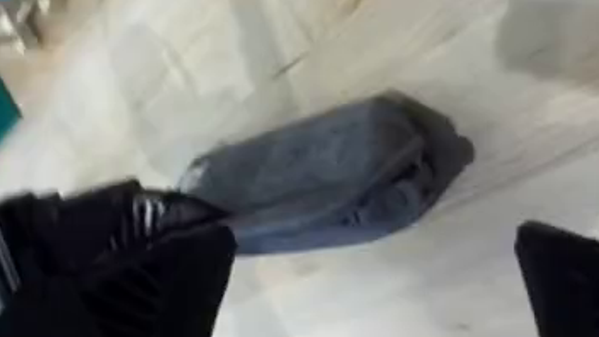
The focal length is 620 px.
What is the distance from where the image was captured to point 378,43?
14.61 inches

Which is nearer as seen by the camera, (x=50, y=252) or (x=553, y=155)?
(x=553, y=155)

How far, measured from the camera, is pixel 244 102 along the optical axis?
46.3cm

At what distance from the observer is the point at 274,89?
1.441 feet

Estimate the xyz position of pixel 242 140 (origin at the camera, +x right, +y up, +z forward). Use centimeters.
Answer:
(-4.2, 2.1, 47.9)

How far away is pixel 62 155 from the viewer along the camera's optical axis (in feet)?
2.17

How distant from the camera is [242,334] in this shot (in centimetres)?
57.1

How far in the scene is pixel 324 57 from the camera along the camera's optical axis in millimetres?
402

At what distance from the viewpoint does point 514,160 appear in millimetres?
338

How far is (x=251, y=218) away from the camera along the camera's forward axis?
366 millimetres

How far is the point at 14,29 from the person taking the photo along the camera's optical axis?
601 mm

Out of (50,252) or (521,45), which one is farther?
(50,252)

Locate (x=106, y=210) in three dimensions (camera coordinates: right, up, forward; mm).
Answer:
(-107, -24, 363)

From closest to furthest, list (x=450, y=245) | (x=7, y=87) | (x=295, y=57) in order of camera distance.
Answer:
(x=450, y=245)
(x=295, y=57)
(x=7, y=87)

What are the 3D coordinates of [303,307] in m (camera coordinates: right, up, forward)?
(0.004, -0.112, 0.503)

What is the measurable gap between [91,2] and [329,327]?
1.077 ft

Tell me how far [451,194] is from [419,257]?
0.185ft

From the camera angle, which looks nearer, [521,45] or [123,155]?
[521,45]

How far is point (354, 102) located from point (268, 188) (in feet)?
0.25

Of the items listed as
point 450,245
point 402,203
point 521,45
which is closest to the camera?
point 521,45

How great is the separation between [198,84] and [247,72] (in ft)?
0.18

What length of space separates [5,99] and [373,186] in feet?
1.65
